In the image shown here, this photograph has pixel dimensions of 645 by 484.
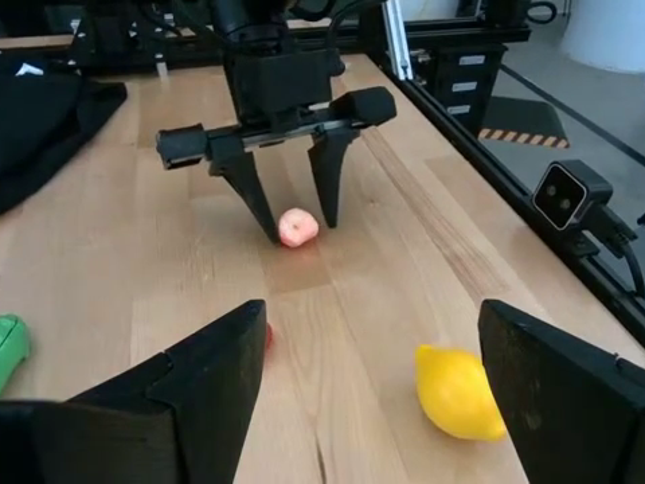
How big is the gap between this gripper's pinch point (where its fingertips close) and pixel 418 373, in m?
0.155

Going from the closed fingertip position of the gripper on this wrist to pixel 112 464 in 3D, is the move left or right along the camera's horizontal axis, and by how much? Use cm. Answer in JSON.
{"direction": "left", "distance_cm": 3.5}

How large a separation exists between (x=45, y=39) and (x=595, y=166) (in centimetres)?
217.5

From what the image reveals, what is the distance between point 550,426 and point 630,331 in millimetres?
291

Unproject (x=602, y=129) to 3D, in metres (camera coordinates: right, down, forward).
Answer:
(1.494, -0.598, 2.288)

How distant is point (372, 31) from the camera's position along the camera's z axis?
0.646 meters

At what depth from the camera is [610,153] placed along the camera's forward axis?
2.100 metres

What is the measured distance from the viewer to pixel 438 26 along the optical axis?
2.296ft

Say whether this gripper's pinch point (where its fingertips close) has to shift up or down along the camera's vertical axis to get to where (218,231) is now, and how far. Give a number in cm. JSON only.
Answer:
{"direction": "up", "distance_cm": 2.8}

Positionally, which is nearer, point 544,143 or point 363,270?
point 363,270

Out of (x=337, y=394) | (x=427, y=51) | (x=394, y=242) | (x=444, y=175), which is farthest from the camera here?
(x=427, y=51)

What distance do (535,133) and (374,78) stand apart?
76.54 inches

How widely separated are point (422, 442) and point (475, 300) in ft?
0.384

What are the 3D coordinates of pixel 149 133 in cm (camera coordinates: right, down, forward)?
(-18.8, -11.8, 47.6)

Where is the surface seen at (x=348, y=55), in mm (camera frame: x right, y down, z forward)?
(40, -282, 661)

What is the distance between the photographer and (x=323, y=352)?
279 mm

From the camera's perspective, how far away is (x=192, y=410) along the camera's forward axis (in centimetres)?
6.9

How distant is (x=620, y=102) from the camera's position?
2540 millimetres

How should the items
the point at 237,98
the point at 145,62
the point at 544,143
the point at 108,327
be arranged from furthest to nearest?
the point at 544,143 > the point at 145,62 > the point at 237,98 > the point at 108,327

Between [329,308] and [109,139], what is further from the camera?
[109,139]

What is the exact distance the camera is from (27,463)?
0.119ft

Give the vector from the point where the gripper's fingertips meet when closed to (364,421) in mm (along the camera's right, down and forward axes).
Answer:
(13, 82, 137)

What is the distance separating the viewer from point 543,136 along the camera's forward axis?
219.8 cm

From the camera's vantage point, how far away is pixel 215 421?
79 mm

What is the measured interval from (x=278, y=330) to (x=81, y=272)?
159 mm

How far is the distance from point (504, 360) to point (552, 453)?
2.0 cm

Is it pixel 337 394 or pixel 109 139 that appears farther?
pixel 109 139
